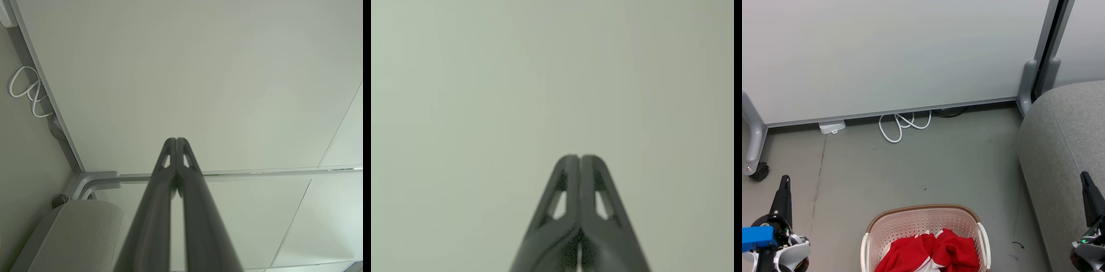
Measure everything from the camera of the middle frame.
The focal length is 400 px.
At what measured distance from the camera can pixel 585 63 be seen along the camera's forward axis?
704 mm

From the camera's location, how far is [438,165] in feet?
2.744

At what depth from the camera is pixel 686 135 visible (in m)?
0.748

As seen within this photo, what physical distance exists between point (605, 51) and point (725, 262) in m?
0.579

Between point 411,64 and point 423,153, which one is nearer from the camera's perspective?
point 411,64

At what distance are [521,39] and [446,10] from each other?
13.2cm

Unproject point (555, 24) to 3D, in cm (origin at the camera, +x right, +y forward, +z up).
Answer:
(0.6, 67.8, 18.9)

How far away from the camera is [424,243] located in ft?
3.115

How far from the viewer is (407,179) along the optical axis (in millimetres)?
863

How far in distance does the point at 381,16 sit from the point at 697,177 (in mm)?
658

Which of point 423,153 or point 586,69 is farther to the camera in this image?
point 423,153

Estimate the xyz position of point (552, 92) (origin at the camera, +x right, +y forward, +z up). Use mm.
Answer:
(2, 736, 81)

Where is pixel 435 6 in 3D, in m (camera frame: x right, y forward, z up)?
(-0.194, 0.684, 0.218)

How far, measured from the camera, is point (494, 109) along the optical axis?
2.507 feet

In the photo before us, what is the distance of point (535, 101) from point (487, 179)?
0.679ft

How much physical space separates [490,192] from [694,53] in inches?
19.50

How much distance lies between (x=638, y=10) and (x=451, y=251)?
0.681m

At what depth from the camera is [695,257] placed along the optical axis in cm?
89.3

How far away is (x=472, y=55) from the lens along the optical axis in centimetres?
71.8

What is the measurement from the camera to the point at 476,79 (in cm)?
74.0
